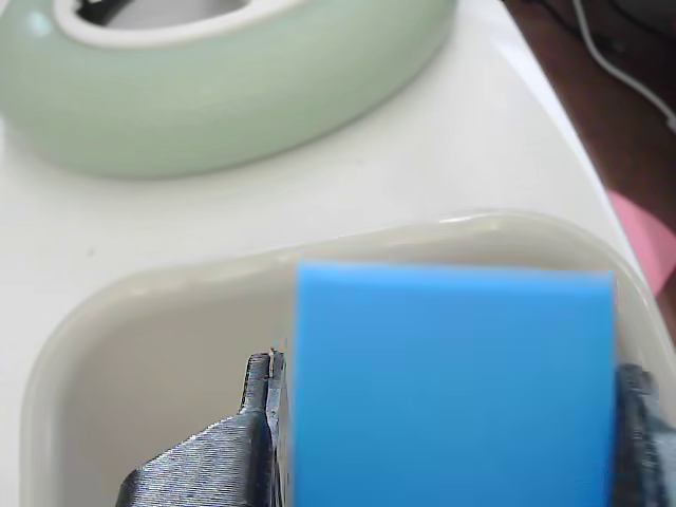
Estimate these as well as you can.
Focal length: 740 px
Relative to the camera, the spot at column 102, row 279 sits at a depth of 321 mm.
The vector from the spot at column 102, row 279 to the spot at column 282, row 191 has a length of 95 mm.
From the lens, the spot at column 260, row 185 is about 346 mm away.
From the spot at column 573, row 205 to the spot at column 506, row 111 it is 69 mm.
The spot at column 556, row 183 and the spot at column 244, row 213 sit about 147 mm from each other.
